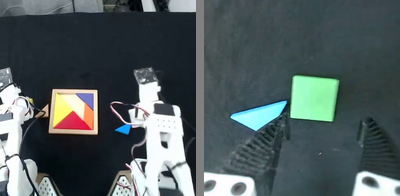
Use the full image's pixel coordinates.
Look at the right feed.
Looking at the green square seen at (315, 98), how wide is it? In millimeters, please. Answer in JSON. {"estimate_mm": 37}
Guess how far the green square seen at (315, 98) is from the lens. In millimeters, please. Answer in JSON. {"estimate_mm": 148}
Distance of the blue triangle seen at (259, 114) from the lens? In millimeters, please. Answer in JSON. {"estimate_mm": 154}
